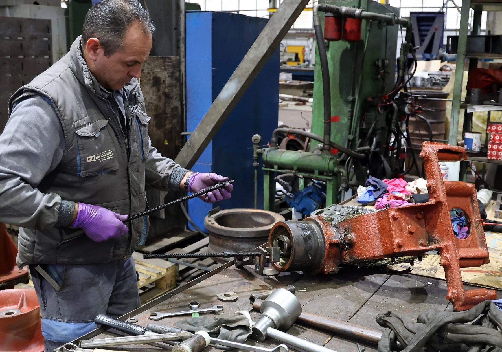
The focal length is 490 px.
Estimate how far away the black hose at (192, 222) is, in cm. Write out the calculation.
Endpoints: (179, 203), (205, 236)
Actual span ≈ 30.3 cm
Span in pixels = √((205 − 179)² + (236 − 203)²) = 42 px
Distance = focal length × actual span ÷ span in pixels = 490 × 30.3 ÷ 42 = 353.5 cm
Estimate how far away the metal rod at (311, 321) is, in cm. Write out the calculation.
Endpoints: (252, 303), (380, 338)
Actual span ≈ 34.0 cm
Span in pixels = √((380 − 252)² + (338 − 303)²) = 133 px
Distance = focal length × actual span ÷ span in pixels = 490 × 34.0 ÷ 133 = 125.3 cm
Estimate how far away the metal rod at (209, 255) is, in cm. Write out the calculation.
Endpoints: (142, 255), (261, 254)
Actual span ≈ 37.2 cm
Span in pixels = √((261 − 142)² + (255 − 254)²) = 119 px
Distance = focal length × actual span ÷ span in pixels = 490 × 37.2 ÷ 119 = 153.2 cm
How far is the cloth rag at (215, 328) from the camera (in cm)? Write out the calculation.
Endpoints: (174, 325), (250, 315)
Actual span ≈ 19.2 cm
Span in pixels = √((250 − 174)² + (325 − 315)²) = 77 px
Distance = focal length × actual span ÷ span in pixels = 490 × 19.2 ÷ 77 = 122.2 cm
